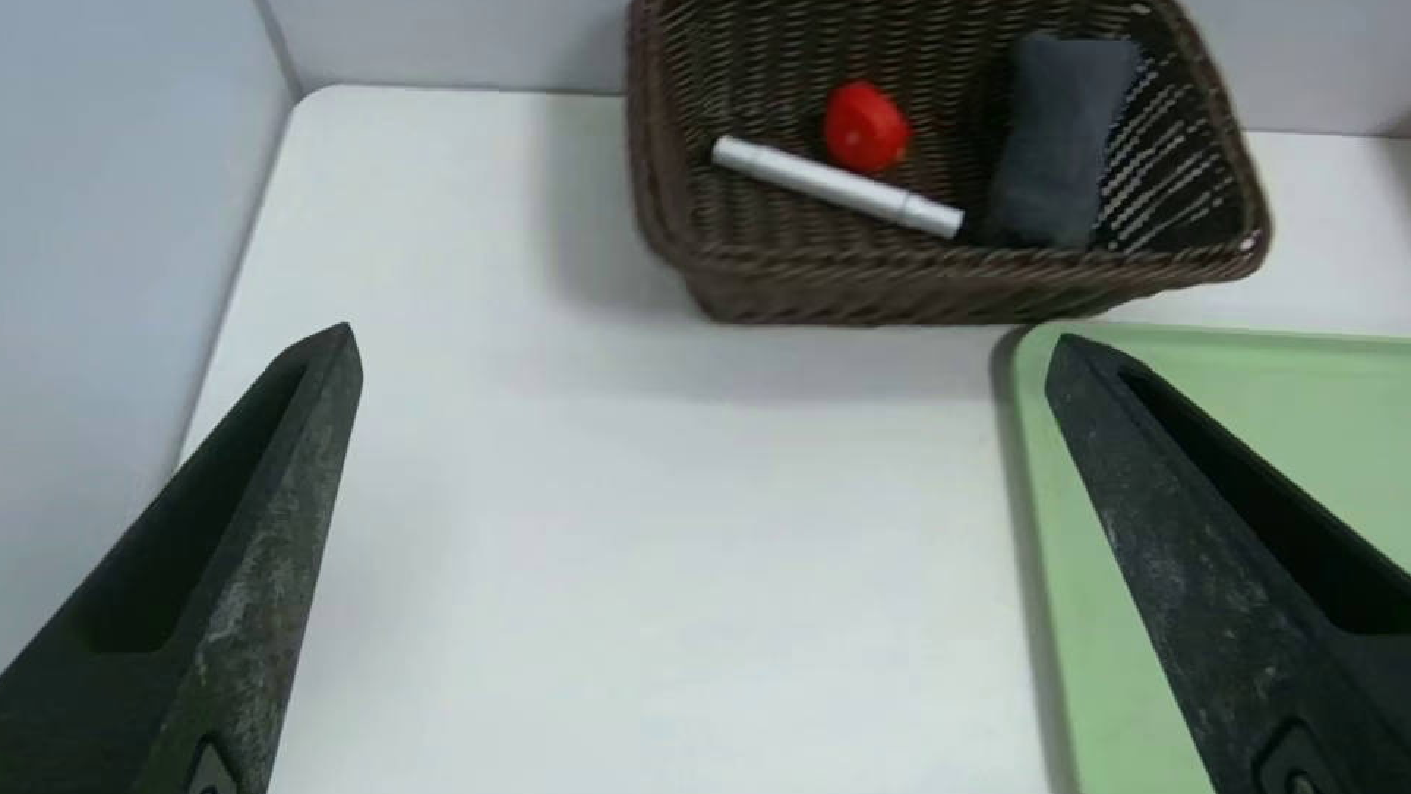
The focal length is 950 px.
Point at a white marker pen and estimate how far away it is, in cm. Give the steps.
Pixel: (766, 164)
Edge pixels: (715, 147), (959, 225)
Apparent size = √((959 - 715)² + (225 - 147)²) = 256 px
Physical size ≈ 14.5 cm
Depth = focal length · physical size / apparent size = 950 · 14.5 / 256 = 53.8 cm
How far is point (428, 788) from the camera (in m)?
0.398
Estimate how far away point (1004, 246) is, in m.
0.505
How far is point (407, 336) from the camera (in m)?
0.515
